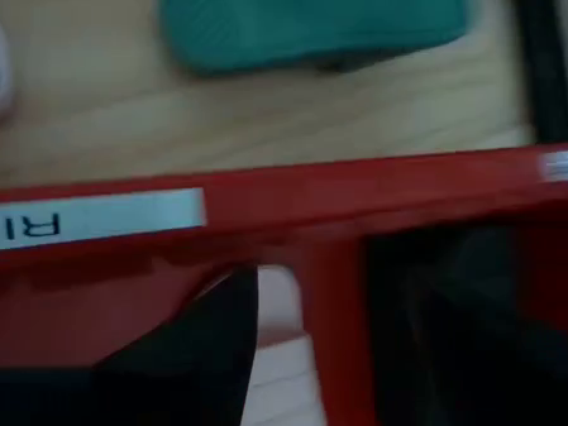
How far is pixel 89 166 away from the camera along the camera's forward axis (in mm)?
283

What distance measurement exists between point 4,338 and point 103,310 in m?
0.057

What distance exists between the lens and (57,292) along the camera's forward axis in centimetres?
26.5

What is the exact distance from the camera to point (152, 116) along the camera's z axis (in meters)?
0.300

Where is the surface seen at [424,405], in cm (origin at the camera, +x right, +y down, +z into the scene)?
(10.6, 14.5, 30.2)

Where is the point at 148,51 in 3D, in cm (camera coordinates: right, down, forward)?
(-9.7, -11.6, 29.7)

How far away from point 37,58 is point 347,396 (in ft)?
1.121

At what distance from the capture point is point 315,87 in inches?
13.97

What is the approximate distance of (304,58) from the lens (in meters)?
0.299

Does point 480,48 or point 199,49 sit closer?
point 199,49

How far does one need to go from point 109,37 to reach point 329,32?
15.4cm

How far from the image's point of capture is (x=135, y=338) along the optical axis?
0.939ft

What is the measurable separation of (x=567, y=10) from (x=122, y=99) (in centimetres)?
51.2

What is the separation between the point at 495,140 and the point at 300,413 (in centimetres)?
36.7

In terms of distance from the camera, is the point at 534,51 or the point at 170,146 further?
the point at 534,51

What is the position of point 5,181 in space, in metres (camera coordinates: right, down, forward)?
(-0.176, -0.020, 0.262)

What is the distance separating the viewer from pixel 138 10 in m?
0.292

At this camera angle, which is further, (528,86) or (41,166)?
(528,86)

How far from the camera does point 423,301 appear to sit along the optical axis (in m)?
0.094

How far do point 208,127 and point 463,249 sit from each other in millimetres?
216

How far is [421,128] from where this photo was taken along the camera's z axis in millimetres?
404
